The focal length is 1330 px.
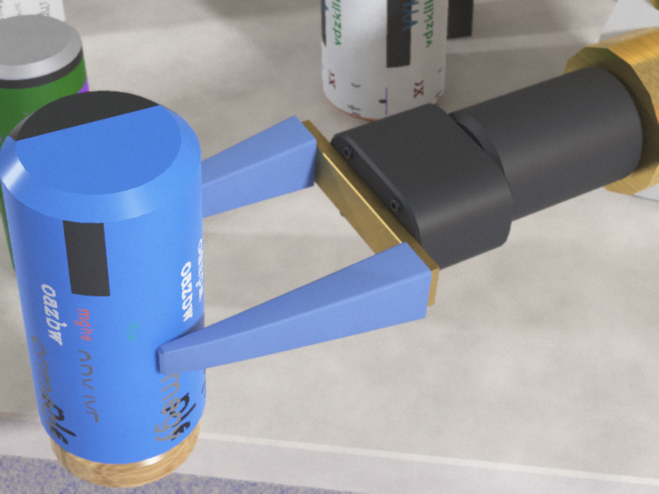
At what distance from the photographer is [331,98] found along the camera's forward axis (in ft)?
2.612

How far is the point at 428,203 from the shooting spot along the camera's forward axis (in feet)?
1.600

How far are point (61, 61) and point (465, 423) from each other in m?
0.246

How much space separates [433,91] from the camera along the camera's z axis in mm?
788

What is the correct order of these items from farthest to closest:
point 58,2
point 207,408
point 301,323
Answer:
point 58,2 → point 207,408 → point 301,323

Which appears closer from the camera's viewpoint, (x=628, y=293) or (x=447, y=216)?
(x=447, y=216)

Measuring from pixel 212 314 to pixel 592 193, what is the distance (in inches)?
8.82

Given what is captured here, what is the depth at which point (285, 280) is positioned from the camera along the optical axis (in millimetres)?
683

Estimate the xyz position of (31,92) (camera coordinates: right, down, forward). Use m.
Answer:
(-0.134, -0.070, 0.600)

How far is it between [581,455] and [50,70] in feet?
0.959

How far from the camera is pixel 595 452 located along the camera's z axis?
1.937 feet

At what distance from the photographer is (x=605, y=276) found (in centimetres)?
68.1

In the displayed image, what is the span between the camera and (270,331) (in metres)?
0.457

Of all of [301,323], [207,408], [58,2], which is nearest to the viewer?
[301,323]

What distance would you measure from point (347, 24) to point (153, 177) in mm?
365

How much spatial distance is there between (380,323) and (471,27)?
422 millimetres

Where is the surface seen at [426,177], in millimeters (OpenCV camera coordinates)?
(36, -26, 495)

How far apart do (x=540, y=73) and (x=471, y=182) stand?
351 mm

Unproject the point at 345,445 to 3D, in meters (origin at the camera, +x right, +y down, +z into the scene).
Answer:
(0.007, 0.089, 0.596)

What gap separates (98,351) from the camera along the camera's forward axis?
442 mm

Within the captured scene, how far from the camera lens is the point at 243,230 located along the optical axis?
71.5cm

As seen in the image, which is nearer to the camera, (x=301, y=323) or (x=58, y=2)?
(x=301, y=323)

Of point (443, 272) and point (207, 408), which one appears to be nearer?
point (207, 408)
